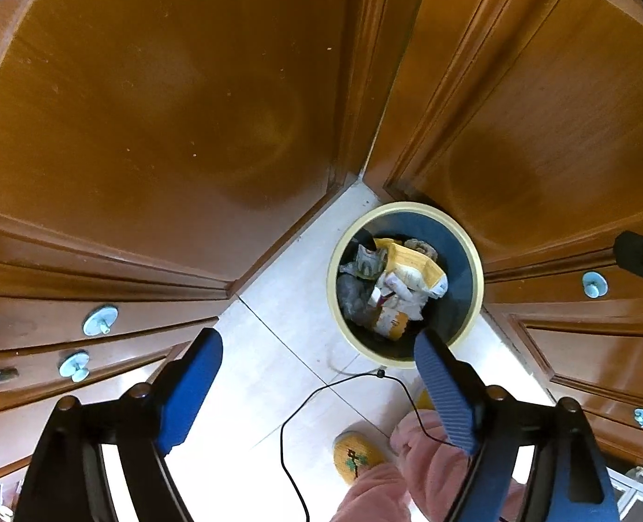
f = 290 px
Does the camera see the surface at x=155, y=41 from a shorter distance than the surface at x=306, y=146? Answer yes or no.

yes

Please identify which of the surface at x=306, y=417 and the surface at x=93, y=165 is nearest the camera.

surface at x=93, y=165

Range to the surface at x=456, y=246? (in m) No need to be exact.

0.42

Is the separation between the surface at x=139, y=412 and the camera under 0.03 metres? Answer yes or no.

no

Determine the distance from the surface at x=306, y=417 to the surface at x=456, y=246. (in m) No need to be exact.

0.48

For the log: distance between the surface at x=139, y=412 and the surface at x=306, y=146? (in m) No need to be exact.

0.27

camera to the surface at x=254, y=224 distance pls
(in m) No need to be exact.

0.35

